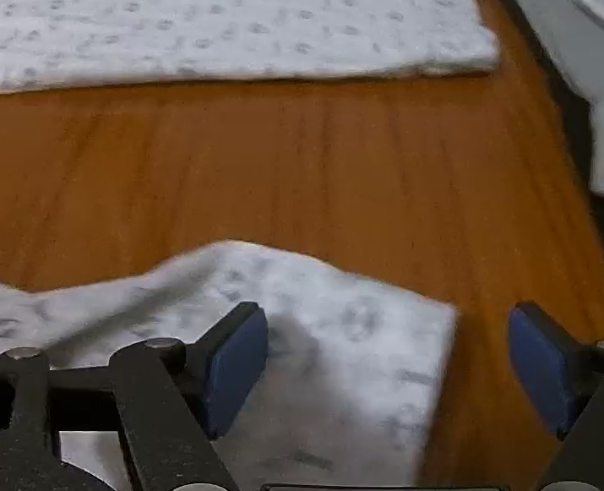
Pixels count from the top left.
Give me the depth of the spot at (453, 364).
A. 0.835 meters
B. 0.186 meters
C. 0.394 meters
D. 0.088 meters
B. 0.186 meters

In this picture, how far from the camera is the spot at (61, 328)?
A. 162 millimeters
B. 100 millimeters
A. 162 millimeters

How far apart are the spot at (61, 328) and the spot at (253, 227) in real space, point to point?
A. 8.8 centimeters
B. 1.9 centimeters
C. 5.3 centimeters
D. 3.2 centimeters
A. 8.8 centimeters

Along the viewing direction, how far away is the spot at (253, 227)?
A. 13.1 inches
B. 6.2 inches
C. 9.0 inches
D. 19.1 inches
C. 9.0 inches

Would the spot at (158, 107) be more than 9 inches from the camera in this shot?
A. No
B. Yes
B. Yes

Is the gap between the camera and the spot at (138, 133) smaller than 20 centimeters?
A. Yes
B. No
B. No

